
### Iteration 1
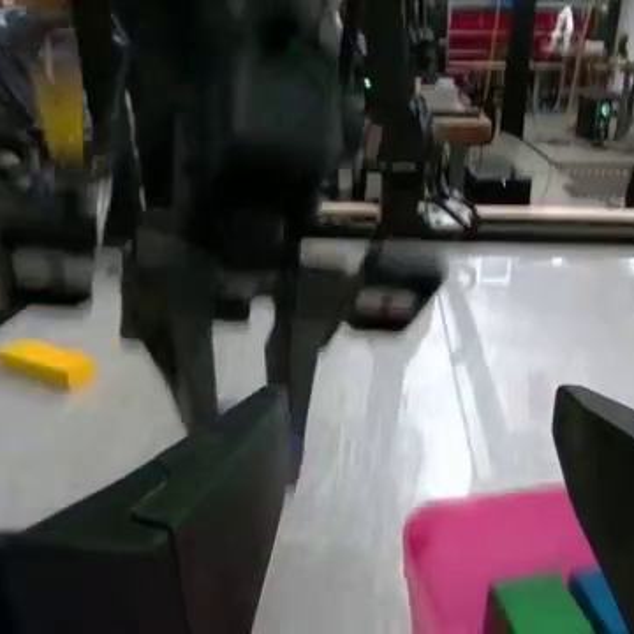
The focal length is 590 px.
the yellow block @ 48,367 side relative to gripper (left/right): left
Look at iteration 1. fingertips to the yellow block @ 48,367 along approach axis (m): 0.286

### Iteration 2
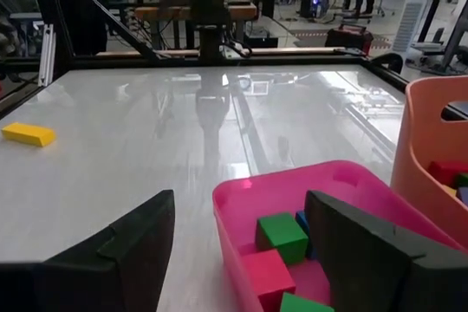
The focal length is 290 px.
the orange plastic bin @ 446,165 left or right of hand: right
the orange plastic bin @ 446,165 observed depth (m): 0.270
